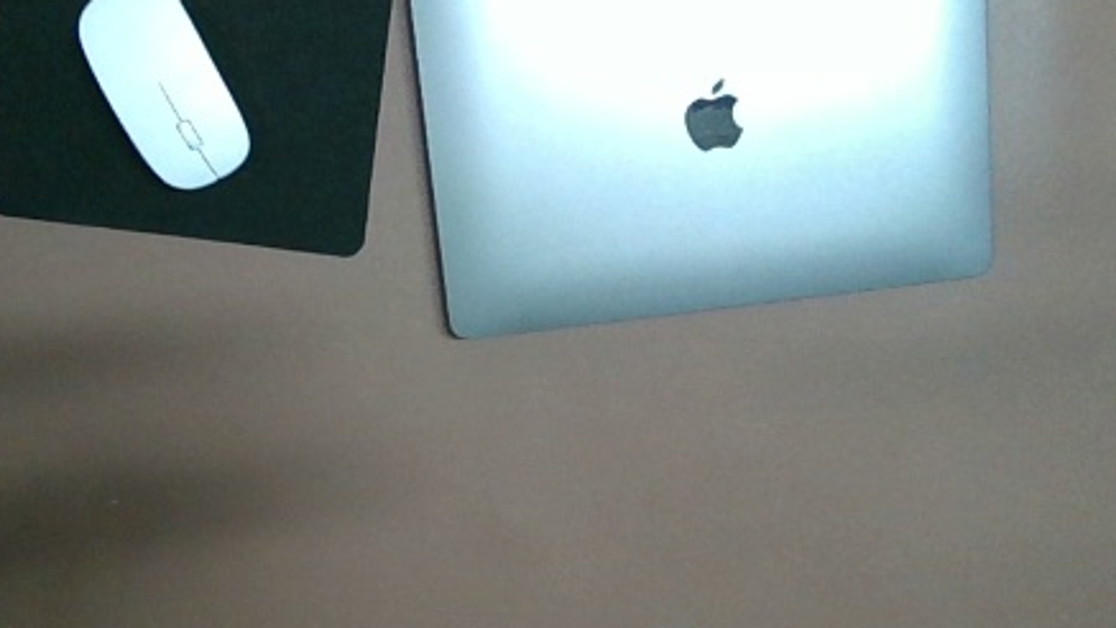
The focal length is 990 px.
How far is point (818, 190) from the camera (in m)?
0.538
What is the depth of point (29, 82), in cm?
52.5
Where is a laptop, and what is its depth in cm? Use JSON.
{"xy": [713, 108], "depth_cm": 52.9}
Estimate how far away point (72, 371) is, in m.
0.552
